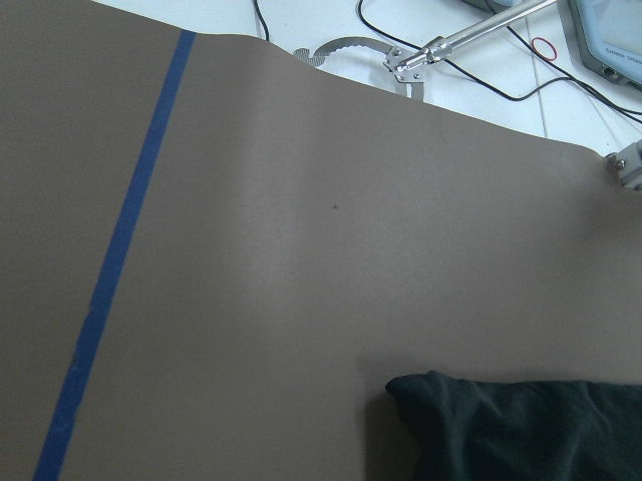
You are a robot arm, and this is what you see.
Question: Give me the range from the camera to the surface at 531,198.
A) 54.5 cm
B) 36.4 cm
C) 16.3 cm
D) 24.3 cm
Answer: B

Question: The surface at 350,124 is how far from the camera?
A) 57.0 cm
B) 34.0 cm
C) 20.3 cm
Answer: B

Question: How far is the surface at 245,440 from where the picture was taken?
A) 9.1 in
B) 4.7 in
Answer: A

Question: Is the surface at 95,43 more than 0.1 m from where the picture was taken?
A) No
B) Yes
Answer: B

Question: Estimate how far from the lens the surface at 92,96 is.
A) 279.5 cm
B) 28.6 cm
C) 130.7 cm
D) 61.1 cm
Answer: B

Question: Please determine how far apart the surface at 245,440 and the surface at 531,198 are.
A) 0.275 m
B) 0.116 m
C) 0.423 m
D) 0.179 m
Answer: A

